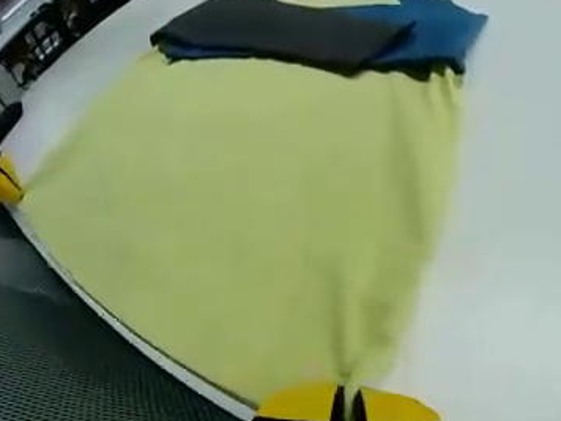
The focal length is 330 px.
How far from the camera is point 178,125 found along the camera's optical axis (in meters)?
0.24

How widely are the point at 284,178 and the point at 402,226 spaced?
71 millimetres

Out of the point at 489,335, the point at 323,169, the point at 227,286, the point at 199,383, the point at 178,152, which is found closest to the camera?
the point at 489,335

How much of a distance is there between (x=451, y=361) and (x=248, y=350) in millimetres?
89

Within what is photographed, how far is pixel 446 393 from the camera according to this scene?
0.11 meters

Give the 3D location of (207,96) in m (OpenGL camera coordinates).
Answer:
(-0.061, 0.091, -0.255)

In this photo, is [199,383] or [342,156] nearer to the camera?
[199,383]

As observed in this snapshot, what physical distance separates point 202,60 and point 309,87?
13.0cm

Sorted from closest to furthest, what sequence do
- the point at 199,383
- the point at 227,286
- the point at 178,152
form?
the point at 199,383, the point at 227,286, the point at 178,152

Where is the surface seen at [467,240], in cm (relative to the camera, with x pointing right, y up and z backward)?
(9.0, -1.4, -14.3)

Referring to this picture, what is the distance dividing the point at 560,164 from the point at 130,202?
0.923 feet

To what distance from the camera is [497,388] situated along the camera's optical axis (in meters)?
0.10

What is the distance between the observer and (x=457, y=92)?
0.654 feet

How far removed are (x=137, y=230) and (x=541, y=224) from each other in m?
0.23

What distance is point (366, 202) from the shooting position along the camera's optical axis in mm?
166

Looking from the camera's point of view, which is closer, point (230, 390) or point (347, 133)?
point (230, 390)

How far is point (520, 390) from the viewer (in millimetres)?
99

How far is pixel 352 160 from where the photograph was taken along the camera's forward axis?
0.602 feet

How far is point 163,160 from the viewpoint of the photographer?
0.740ft

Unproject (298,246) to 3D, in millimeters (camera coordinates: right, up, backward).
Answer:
(9, -18, -161)

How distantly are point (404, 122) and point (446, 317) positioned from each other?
0.400 ft

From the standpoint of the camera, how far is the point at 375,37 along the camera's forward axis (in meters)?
0.25

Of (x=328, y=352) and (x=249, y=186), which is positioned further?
(x=249, y=186)
